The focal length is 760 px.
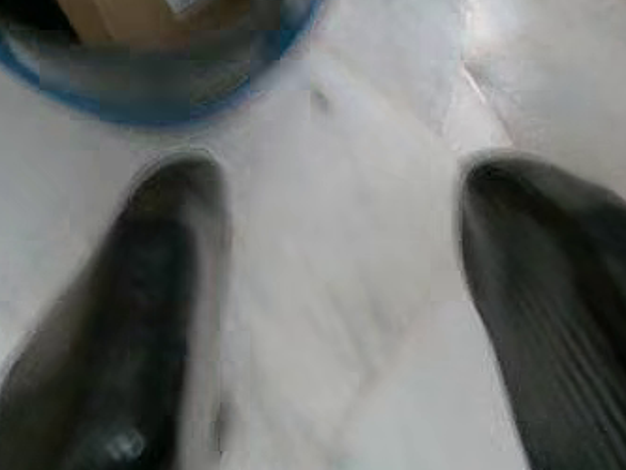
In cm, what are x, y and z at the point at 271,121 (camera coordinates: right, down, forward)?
(-4.1, -11.4, 74.4)

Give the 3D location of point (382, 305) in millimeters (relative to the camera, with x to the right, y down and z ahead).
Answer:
(64, 64, 737)

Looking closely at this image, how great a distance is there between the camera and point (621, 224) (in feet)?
0.238

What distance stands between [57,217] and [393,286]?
325mm

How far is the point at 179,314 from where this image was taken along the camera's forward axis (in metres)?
0.064

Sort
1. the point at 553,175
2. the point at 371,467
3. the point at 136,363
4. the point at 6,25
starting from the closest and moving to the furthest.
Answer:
the point at 136,363 → the point at 553,175 → the point at 6,25 → the point at 371,467

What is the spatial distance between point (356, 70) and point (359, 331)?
257 millimetres

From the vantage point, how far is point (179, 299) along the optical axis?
0.064m

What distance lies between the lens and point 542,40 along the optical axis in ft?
2.603

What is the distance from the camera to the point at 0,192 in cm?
69.8

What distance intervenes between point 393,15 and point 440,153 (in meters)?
0.150

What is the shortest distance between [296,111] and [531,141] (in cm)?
23.9

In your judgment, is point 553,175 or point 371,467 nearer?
point 553,175

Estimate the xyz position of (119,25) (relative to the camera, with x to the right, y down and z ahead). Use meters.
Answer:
(-0.162, -0.176, 0.611)

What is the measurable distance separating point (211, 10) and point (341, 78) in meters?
0.156

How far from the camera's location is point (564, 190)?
80 millimetres

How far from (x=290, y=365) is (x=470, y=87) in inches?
12.95

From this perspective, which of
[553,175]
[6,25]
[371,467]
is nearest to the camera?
[553,175]

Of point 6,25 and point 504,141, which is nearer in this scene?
point 6,25

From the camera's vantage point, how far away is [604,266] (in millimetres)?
69

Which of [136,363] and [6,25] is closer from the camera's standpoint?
[136,363]

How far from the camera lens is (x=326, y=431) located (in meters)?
0.717

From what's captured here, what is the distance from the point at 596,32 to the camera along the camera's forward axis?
2.643 feet
